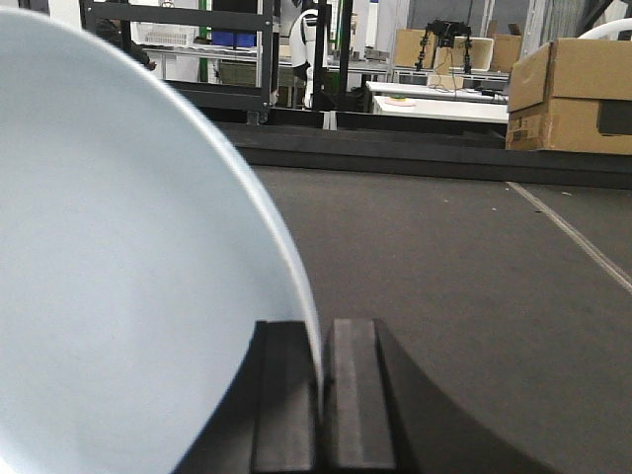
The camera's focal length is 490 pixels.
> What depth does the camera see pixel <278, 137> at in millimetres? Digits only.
1151
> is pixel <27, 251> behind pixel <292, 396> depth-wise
yep
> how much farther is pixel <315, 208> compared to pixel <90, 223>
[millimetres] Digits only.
791
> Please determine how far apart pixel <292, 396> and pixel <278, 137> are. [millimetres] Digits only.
1093
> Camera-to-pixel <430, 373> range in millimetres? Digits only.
510
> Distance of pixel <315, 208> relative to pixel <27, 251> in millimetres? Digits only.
794
